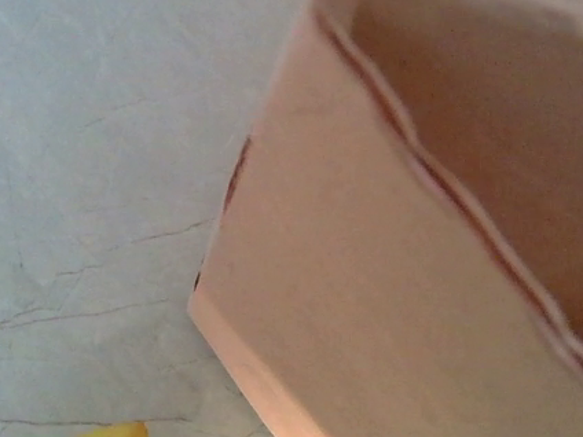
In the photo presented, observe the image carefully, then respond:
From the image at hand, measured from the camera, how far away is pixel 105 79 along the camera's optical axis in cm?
13.4

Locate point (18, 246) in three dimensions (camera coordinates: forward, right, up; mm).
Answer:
(117, -60, -6)

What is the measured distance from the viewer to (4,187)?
0.120 meters

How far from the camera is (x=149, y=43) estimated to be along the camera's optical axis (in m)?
0.141

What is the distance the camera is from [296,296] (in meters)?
0.061

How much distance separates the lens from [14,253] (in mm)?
116

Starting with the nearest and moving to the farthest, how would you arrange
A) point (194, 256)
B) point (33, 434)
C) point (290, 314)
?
1. point (290, 314)
2. point (33, 434)
3. point (194, 256)

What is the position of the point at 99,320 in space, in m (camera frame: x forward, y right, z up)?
(0.117, -0.043, -0.023)

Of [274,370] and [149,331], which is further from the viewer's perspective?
[149,331]

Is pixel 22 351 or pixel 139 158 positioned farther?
pixel 139 158

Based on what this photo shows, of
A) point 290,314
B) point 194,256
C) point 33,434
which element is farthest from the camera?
point 194,256

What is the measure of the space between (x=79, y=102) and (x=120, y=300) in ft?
0.163

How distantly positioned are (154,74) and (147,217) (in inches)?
1.50

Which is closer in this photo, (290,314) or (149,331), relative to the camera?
(290,314)

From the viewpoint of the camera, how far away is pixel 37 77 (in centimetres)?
12.9

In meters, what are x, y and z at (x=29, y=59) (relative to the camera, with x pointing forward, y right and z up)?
(0.130, -0.063, 0.038)

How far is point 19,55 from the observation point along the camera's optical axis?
13.0 cm

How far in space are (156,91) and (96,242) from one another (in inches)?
1.65

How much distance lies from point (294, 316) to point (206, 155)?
8.0 cm

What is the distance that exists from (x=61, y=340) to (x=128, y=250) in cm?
2.5

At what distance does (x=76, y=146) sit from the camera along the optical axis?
0.127 metres

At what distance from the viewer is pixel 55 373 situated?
0.111 metres

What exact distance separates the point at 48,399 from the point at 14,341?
1.4cm
